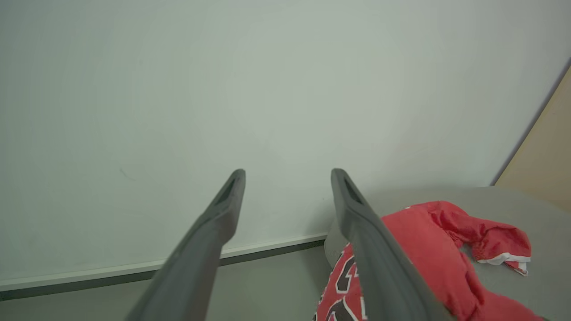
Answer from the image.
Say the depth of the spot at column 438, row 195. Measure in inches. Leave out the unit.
29.5

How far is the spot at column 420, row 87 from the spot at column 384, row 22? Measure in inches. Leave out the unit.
8.1

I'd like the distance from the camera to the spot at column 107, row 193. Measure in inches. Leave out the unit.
15.6

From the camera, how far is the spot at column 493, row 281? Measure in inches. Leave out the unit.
15.9

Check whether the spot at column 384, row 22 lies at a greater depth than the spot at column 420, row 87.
No

